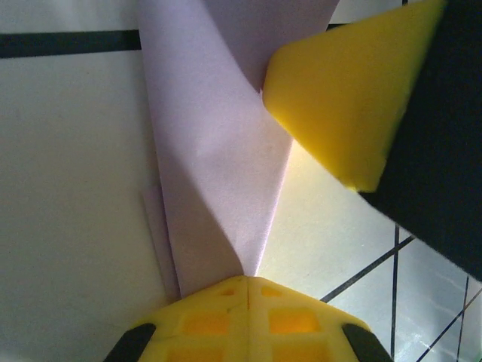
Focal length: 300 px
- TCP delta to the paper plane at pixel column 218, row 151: Left 0.007 m, up 0.045 m, forward 0.004 m
